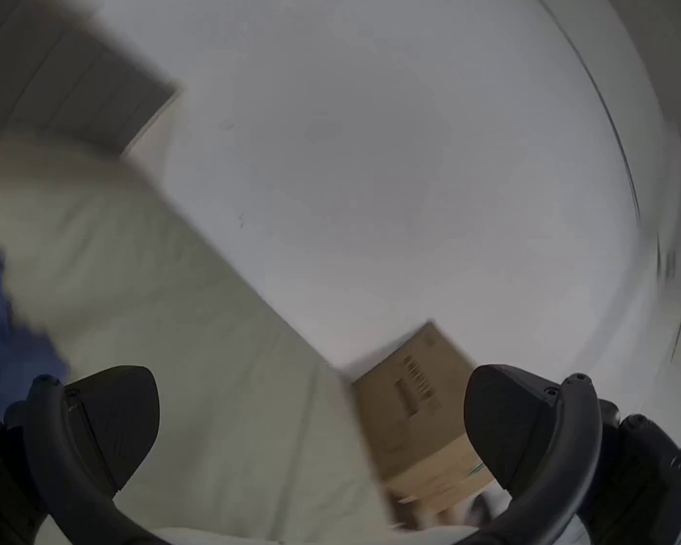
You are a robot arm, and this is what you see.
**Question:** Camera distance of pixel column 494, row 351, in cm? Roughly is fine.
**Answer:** It's roughly 142 cm from the lens.

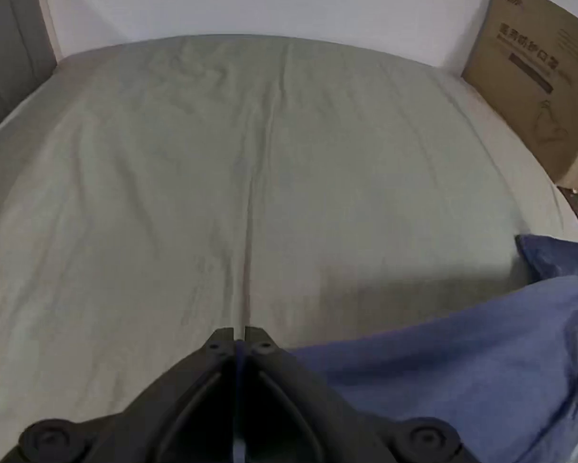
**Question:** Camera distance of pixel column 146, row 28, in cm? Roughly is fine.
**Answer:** It's roughly 57 cm from the lens.

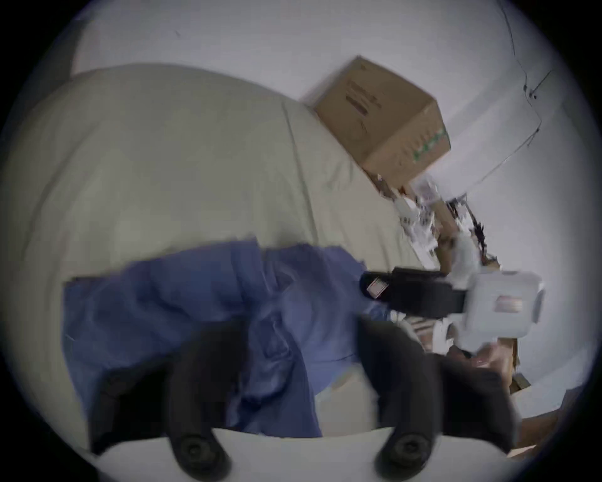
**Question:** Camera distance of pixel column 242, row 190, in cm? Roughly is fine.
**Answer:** It's roughly 26 cm from the lens.

